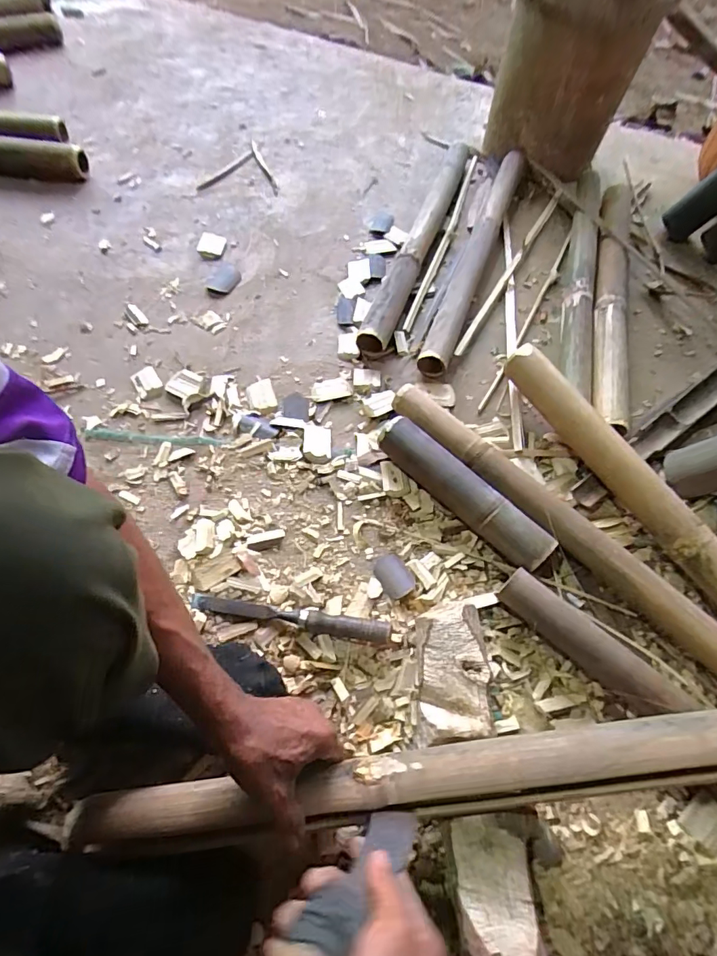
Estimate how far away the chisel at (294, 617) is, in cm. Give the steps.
Edge pixels: (191, 600), (391, 636)
Physical span ≈ 24.3 cm
Apparent span = sqrt((391 - 191)^2 + (636 - 600)^2) = 203 px
Focal length ≈ 470 px
Distance = focal length * physical span / apparent span = 470 * 24.3 / 203 = 56.3 cm
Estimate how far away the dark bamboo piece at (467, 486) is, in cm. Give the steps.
Edge pixels: (383, 428), (545, 562)
Physical span ≈ 28.1 cm
Apparent span = sqrt((545 - 383)^2 + (562 - 428)^2) = 210 px
Distance = focal length * physical span / apparent span = 470 * 28.1 / 210 = 62.9 cm
